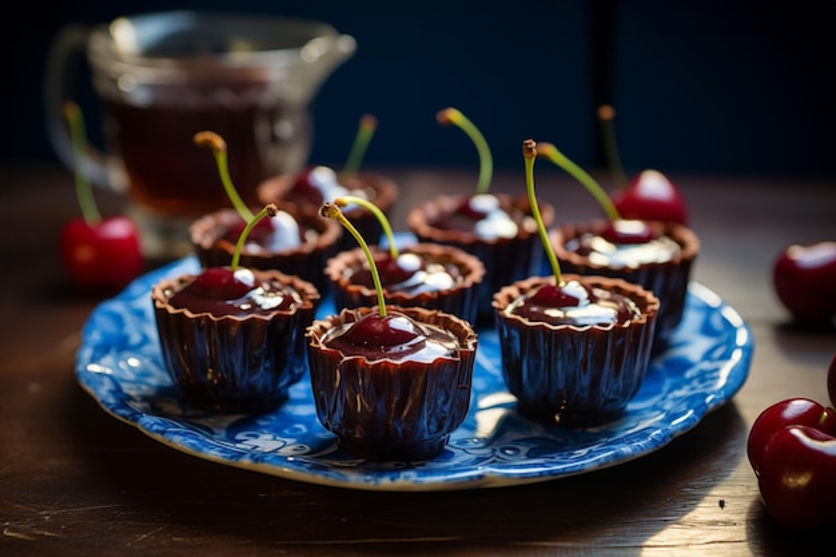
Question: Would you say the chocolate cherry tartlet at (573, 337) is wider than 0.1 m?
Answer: no

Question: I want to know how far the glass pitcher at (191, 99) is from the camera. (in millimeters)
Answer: 801 mm

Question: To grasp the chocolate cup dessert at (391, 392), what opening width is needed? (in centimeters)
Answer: 4.9 cm

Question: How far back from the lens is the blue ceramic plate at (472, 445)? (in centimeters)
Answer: 60.3 cm

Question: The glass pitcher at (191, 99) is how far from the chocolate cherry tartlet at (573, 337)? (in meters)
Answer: 0.268 m

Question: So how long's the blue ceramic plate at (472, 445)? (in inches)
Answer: 8.6 in

